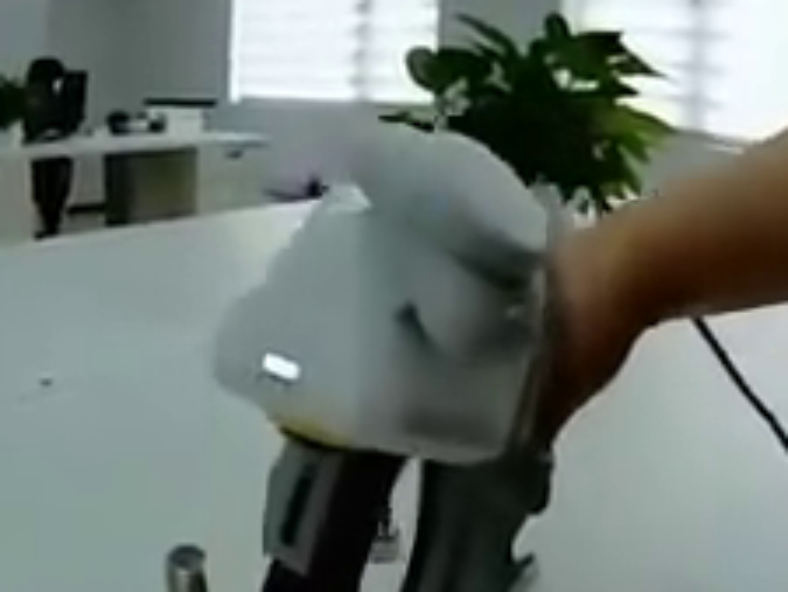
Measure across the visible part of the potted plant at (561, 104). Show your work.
True size ≈ 32.8 cm
Edge pixels: (449, 46), (654, 153)
Apparent size = √((654 - 449)² + (153 - 46)²) = 231 px
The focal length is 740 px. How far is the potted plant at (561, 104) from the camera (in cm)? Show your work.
Depth = focal length · true size / apparent size = 740 · 32.8 / 231 = 105.1 cm
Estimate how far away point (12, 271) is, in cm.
90.4
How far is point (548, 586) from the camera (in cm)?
36.3
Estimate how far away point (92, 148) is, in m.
2.857
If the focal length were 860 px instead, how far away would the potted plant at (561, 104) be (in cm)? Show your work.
Depth = focal length · true size / apparent size = 860 · 32.8 / 231 = 122.1 cm
